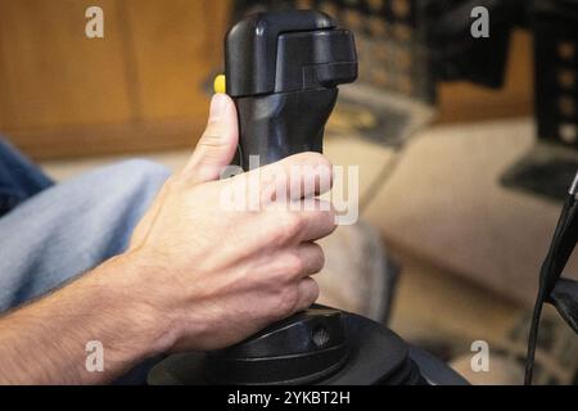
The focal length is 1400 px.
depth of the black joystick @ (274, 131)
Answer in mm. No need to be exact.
796
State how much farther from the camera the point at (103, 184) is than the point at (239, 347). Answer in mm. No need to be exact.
262
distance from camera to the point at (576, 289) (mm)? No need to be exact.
784
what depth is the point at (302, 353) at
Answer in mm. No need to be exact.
787
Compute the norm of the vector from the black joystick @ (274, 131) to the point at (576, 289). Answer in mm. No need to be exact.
192
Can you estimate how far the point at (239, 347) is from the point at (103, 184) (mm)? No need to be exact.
300
